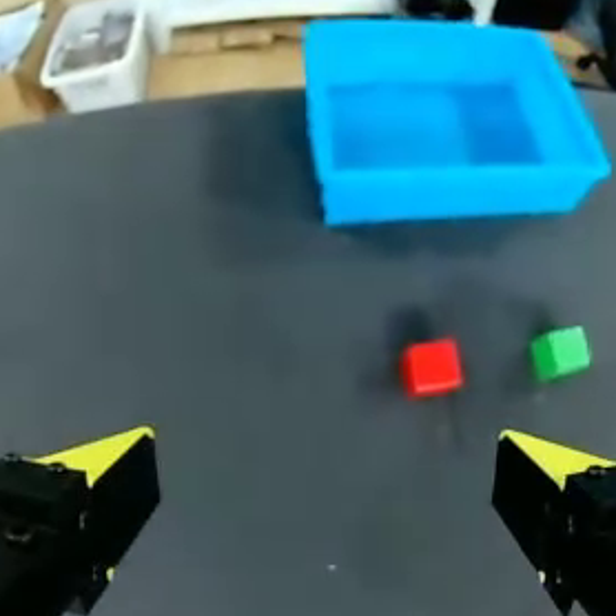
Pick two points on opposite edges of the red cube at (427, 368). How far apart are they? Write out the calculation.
Real span: about 3.9 cm
Edges: (402, 373), (461, 363)
Span in pixels = sqrt((461 - 402)^2 + (373 - 363)^2) = 60 px
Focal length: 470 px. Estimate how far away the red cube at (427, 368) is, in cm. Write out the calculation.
Depth = focal length * real span / span in pixels = 470 * 3.9 / 60 = 30.6 cm
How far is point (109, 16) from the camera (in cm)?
132.5
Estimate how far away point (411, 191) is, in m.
0.324
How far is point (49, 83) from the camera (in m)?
1.149
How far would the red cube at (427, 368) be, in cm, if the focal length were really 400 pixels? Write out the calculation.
Depth = focal length * real span / span in pixels = 400 * 3.9 / 60 = 26.0 cm
